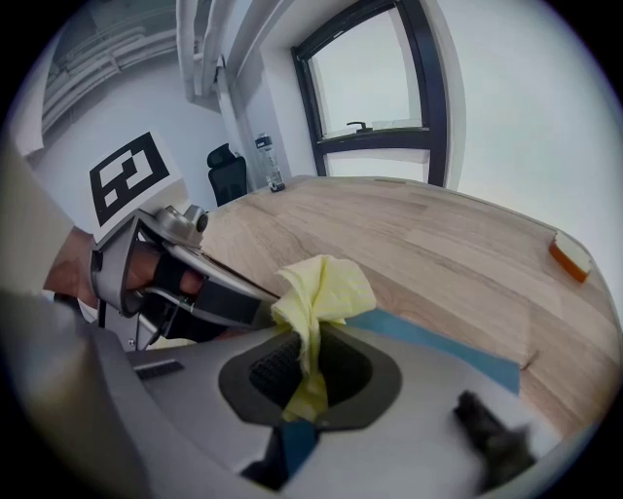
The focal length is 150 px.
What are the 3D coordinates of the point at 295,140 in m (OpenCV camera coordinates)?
(-0.145, -0.848, 0.983)

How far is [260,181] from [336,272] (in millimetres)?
1781

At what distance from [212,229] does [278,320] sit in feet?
1.558

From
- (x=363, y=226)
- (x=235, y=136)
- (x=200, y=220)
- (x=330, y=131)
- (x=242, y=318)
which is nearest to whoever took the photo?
(x=242, y=318)

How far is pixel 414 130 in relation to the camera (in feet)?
1.670

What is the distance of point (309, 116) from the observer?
36.40 inches

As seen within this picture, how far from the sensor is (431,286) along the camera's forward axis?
0.128 m

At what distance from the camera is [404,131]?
549mm

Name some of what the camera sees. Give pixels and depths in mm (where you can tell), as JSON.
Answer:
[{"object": "cloth", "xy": [321, 292], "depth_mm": 108}, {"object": "blue cover", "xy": [438, 346]}]

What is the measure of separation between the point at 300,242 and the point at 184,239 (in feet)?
0.573

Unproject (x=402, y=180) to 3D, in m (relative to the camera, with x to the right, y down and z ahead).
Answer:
(0.309, -0.243, 0.442)

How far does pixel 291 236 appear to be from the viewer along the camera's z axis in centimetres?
27.1

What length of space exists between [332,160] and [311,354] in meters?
1.293

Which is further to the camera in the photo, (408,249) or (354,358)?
(408,249)

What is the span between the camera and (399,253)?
0.177 metres

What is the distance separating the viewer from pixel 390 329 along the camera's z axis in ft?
0.324

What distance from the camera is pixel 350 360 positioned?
6.6cm

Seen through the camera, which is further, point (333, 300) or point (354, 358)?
point (333, 300)
